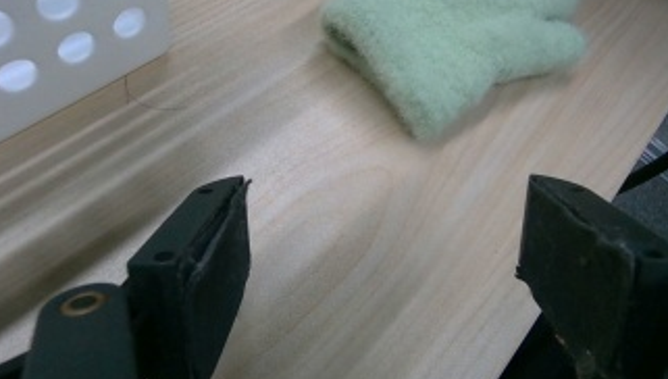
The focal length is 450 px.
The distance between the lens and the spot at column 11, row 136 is 12.3cm.
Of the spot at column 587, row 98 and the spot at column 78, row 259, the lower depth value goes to the spot at column 78, row 259.
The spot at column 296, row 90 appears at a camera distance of 15.1cm.
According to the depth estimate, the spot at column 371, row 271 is 13.0cm from the camera.
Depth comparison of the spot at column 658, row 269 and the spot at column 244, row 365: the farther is the spot at column 244, row 365.
